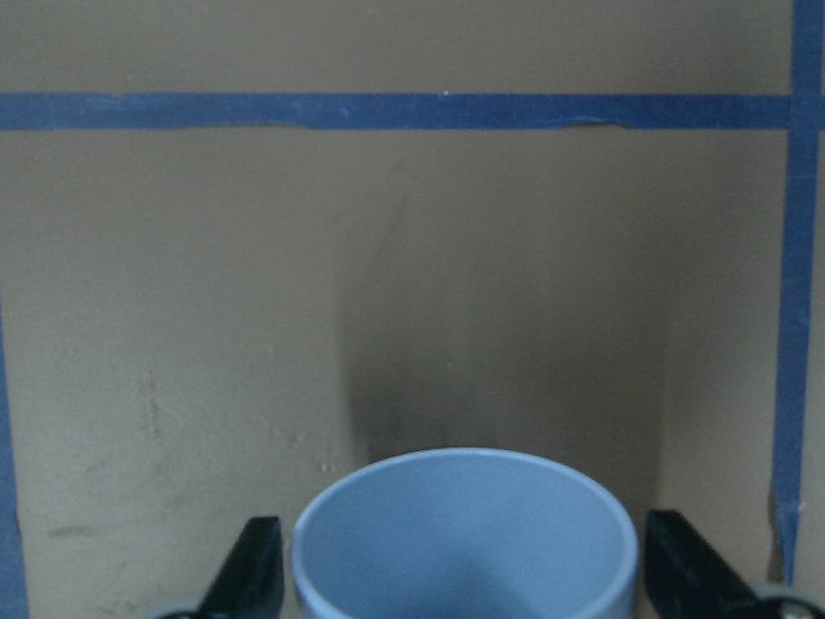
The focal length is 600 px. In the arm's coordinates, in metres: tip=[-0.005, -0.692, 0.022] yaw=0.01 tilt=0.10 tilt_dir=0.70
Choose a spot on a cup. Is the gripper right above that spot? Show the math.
Cup: pixel (436, 534)
Spot straight below the gripper: (456, 517)
Error right in the picture ≈ -0.006 m
Error up in the picture ≈ -0.005 m
Picture right, in the arm's axes = (cos(yaw), sin(yaw)) = (cos(0.01), sin(0.01)) = (1.000, 0.010)
Picture up, in the arm's axes = (-sin(yaw), cos(yaw)) = (-0.010, 1.000)
Move = error right · picture right + error up · picture up = -0.006 · (1.000, 0.010) + (-0.005) · (-0.010, 1.000) = (-0.006, -0.005) m
New position = tip + move = (-0.005, -0.692) + (-0.006, -0.005) = (-0.011, -0.697) m
Distance to move = √((-0.006)² + (-0.005)²) = 0.008 m
Lined up (within 0.02 m)? 0.008 < 0.02, so yes
